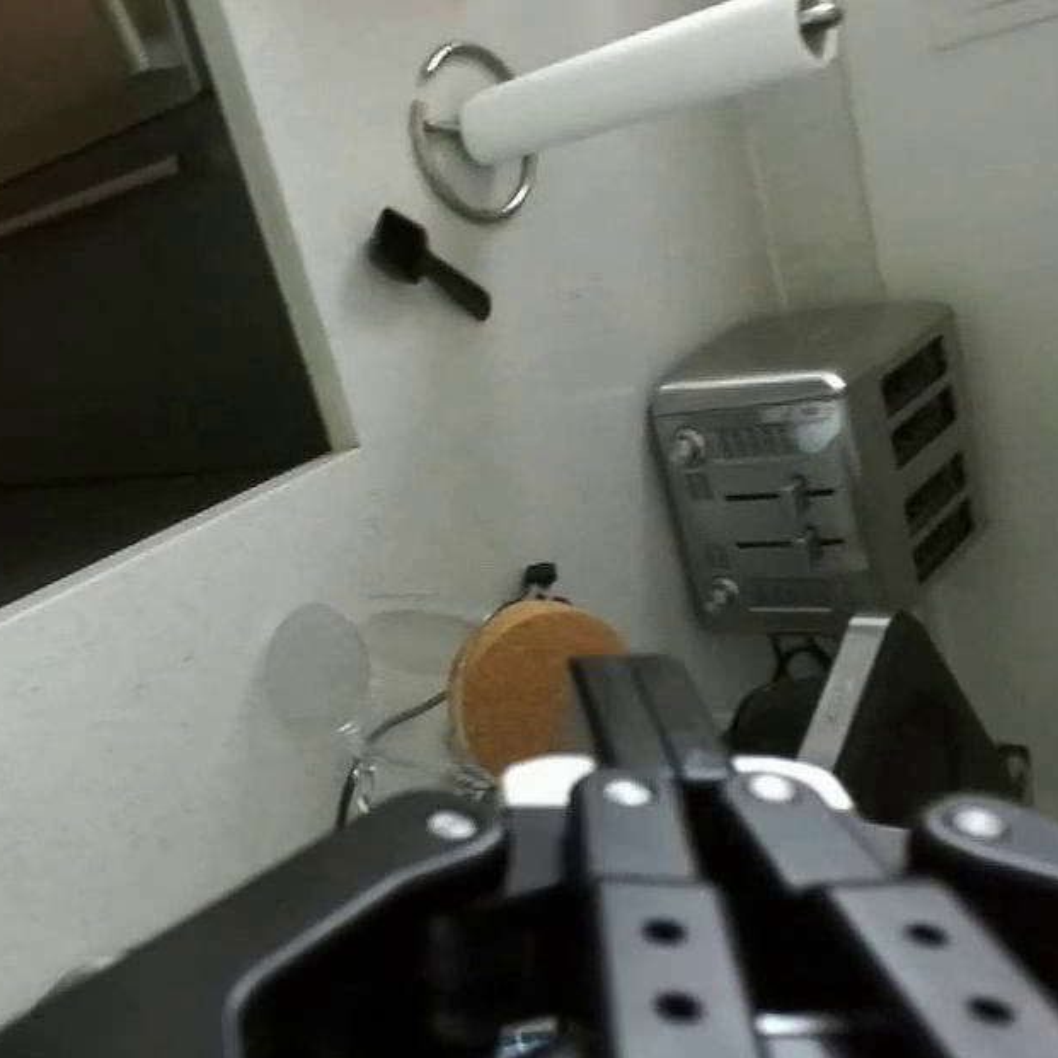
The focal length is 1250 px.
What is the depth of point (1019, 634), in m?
1.26
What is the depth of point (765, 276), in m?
1.26
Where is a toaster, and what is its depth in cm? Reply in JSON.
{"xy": [803, 460], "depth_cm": 105.0}
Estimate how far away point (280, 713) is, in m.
0.87
